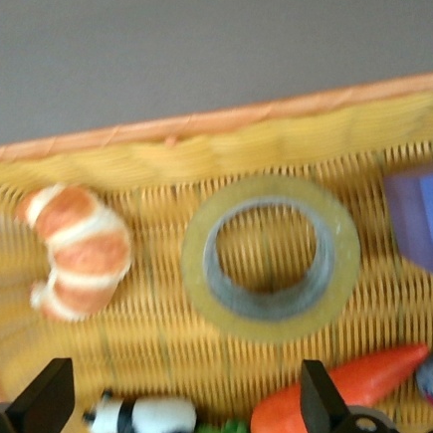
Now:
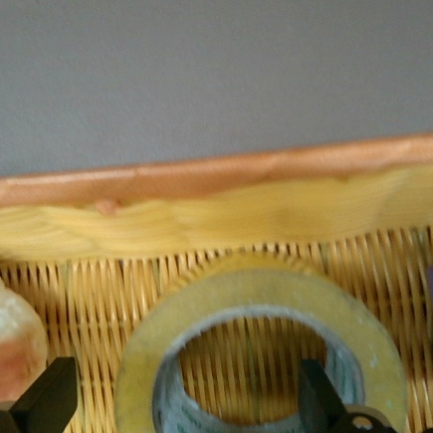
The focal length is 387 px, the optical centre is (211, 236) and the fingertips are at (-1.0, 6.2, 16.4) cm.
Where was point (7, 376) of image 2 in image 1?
[113, 255]
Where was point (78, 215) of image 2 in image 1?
[152, 149]
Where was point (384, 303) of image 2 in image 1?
[355, 204]
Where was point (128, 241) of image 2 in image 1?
[181, 169]
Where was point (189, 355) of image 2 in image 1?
[223, 244]
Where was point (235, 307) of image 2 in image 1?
[252, 198]
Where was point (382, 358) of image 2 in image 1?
[344, 226]
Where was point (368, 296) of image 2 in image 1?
[344, 199]
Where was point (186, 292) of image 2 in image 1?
[220, 194]
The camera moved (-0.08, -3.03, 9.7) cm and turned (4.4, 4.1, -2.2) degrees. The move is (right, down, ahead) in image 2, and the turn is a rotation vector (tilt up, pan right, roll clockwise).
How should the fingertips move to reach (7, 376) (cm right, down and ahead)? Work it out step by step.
Match in image 1: (113, 255)
Lens distortion: small
Corrected for the turn = (113, 255) rotated by (-4.4, -4.1, 2.2) degrees = (81, 281)
Disparity in y = 281 - 376 = -95 px
Pixels from centre = 281 - 236 = 45 px
Depth = (focal length * move down - pixels from centre * move ahead) / disparity = (387 * (-3.03) - 45 * 9.7) / (-95) = (-1172.61 - 436.5) / (-95) = -1609.11 / (-95) = 16.9 cm
Right of the camera = (x - centre x) * depth / focal length = (7 - 211) * 16.9 / 387 = -8.9 cm
Down from the camera = (y - centre y) * depth / focal length = (376 - 236) * 16.9 / 387 = 6.1 cm
Offset = (right, down, depth) - fingertips = (-8.9, 6.1, 16.9) - (-1.0, 6.2, 16.4) = (-7.9, -0.1, 0.5) cm
Would the fingertips close on that exact spot? no
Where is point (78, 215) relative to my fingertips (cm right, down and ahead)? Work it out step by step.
Match in image 1: (152, 149)
Lens distortion: small
Corrected for the turn = (152, 149) rotated by (-4.4, -4.1, 2.2) degrees = (127, 176)
Disparity in x = 127 - 78 = 49 px
Pixels from centre = 127 - 211 = -84 px
Depth = (focal length * move right - pixels from centre * move ahead) / disparity = (387 * (-0.08) - (-84) * 9.7) / 49 = (-30.96 - (-814.8)) / 49 = 783.84 / 49 = 16.0 cm
Right of the camera = (x - centre x) * depth / focal length = (78 - 211) * 16.0 / 387 = -5.5 cm
Down from the camera = (y - centre y) * depth / focal length = (215 - 236) * 16.0 / 387 = -0.9 cm
Offset = (right, down, depth) - fingertips = (-5.5, -0.9, 16.0) - (-1.0, 6.2, 16.4) = (-4.5, -7.1, -0.4) cm
Would the fingertips close on that exact spot? no
